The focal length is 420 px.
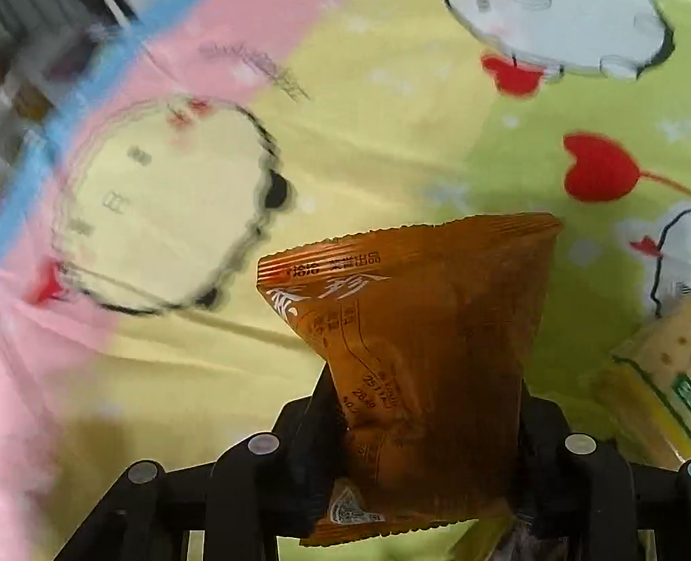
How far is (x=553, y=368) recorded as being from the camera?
0.142 meters

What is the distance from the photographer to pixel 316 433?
85mm

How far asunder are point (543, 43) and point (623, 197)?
0.357 feet

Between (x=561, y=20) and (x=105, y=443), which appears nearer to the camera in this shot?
(x=105, y=443)

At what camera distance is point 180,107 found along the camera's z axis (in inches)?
8.75

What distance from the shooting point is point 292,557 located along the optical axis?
141mm

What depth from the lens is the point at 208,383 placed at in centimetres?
17.0

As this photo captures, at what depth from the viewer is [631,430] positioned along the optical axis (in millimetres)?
117

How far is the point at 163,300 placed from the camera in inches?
7.31

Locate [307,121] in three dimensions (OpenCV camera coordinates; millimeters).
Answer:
(-21, -80, 203)

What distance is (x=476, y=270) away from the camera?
8.5 centimetres

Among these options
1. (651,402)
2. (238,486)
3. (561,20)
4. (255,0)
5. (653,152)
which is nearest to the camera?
(238,486)

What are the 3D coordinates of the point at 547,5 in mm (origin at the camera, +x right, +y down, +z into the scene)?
(122, -178, 203)

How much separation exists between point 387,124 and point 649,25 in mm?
201

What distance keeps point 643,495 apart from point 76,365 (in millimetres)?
228

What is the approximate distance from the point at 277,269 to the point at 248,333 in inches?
3.15

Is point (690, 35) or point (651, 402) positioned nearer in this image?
point (651, 402)

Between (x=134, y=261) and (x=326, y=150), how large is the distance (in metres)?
0.111

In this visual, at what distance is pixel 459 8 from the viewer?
21.4cm

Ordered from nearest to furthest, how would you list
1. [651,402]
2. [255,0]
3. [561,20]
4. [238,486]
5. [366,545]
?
1. [238,486]
2. [651,402]
3. [366,545]
4. [561,20]
5. [255,0]

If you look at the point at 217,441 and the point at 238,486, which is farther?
the point at 217,441

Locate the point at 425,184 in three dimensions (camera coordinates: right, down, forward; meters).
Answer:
(0.034, -0.042, 0.178)

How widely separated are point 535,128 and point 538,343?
10.4cm
